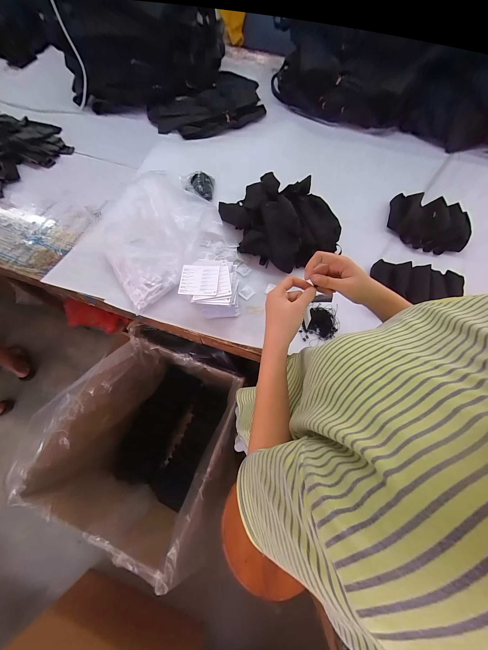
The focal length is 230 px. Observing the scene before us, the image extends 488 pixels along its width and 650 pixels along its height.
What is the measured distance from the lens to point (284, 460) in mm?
187

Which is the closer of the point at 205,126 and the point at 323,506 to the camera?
the point at 323,506

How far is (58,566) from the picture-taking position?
1199 mm

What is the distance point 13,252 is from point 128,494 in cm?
99.0

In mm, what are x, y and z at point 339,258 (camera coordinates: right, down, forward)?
(148, -103, 357)

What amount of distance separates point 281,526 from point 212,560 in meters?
1.26

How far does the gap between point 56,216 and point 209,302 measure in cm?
72.7

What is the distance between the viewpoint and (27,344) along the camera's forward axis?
52.78 inches

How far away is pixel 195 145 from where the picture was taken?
1.03 m

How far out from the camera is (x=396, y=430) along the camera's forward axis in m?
0.13

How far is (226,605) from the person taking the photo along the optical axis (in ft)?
3.08

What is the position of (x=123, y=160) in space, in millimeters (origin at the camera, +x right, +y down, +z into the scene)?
(-657, -896, 1248)

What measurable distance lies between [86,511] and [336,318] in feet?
3.17

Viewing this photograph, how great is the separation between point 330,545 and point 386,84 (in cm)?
135.3

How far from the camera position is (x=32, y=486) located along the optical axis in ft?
2.24

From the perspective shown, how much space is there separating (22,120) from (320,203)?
137.7cm

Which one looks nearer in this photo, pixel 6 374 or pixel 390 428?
pixel 390 428

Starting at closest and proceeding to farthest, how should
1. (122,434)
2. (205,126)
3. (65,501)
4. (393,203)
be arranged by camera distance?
1. (65,501)
2. (393,203)
3. (205,126)
4. (122,434)

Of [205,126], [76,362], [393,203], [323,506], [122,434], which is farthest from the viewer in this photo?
[76,362]

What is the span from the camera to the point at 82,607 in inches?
33.06

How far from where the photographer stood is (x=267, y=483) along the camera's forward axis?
198 mm

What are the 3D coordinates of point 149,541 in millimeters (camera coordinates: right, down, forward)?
(-288, 664, 704)

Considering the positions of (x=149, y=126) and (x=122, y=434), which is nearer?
(x=149, y=126)
